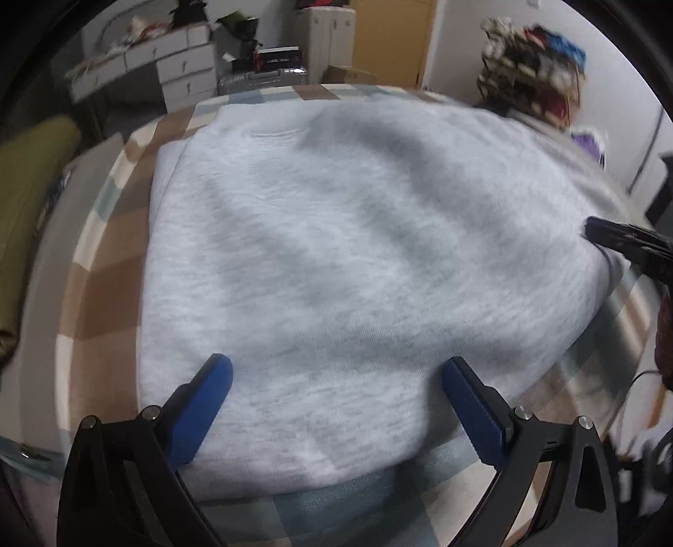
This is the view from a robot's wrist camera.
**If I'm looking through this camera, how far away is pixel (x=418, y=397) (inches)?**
About 3.7 inches

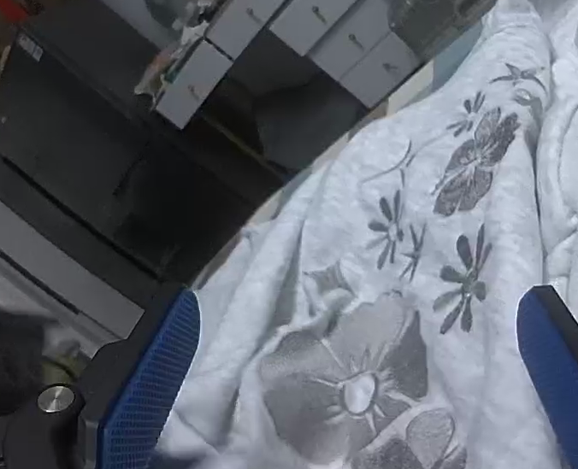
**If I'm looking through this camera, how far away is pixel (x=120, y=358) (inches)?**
About 3.9 inches

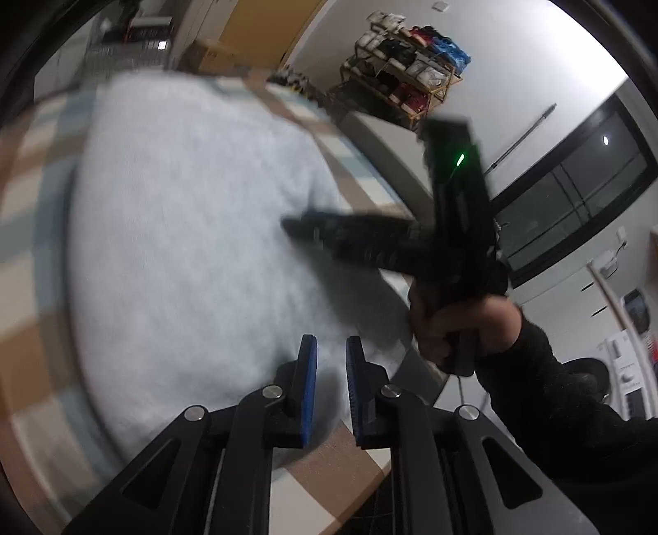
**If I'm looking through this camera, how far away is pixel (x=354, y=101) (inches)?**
About 52.1 inches

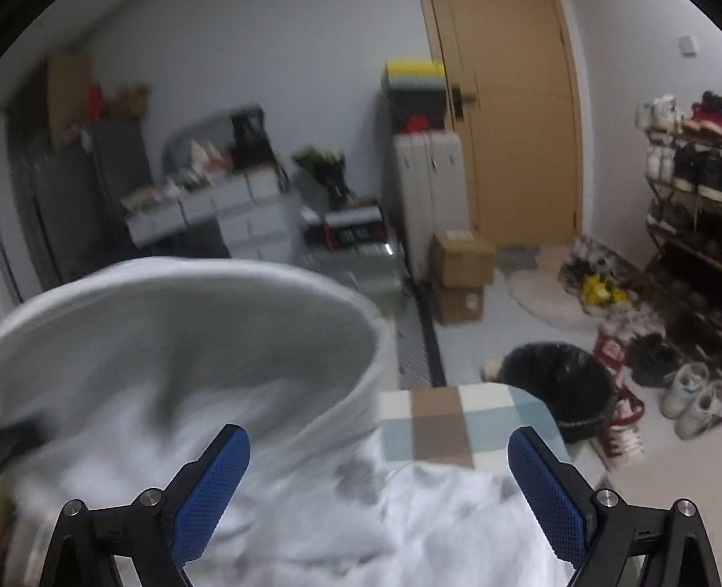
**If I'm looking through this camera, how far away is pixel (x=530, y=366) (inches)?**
About 24.7 inches

